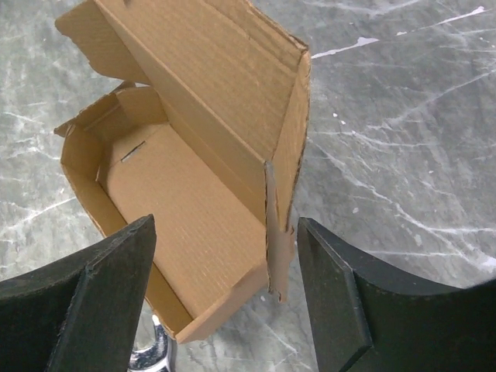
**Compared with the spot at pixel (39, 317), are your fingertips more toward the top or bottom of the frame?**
top

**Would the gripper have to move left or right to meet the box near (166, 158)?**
left

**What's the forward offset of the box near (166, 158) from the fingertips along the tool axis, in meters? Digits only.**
0.14

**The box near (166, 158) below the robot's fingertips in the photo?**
no

